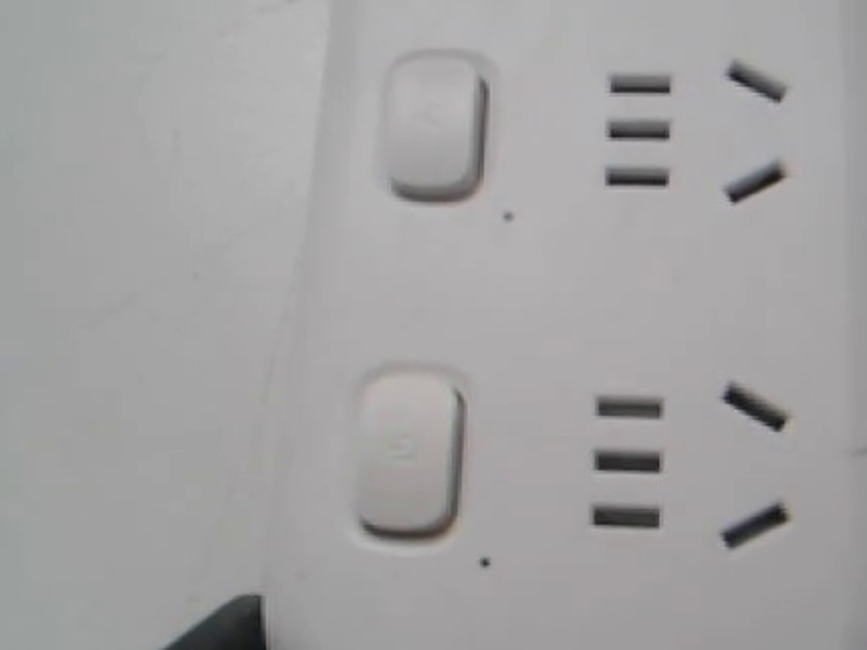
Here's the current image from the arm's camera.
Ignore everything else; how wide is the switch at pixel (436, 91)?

1.1 cm.

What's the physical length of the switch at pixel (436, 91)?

1.7 cm.

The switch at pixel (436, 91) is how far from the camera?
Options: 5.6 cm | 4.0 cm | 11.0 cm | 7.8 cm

11.0 cm

